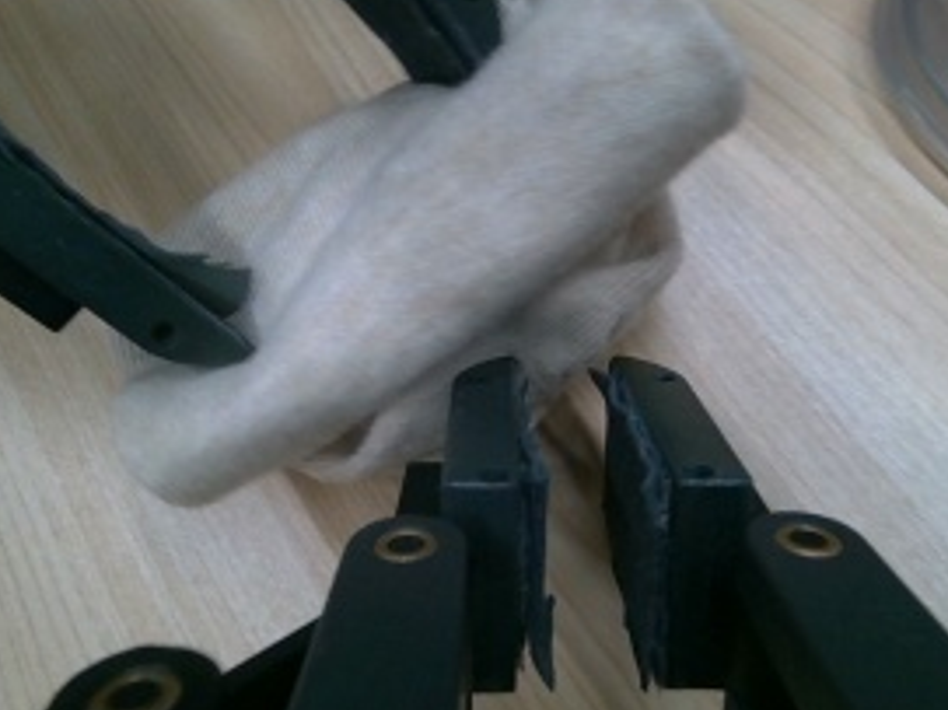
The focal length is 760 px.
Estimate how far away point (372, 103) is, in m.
0.108
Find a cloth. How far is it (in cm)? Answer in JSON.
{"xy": [453, 232], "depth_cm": 8.6}
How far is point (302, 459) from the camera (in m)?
0.099
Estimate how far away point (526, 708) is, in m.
0.103
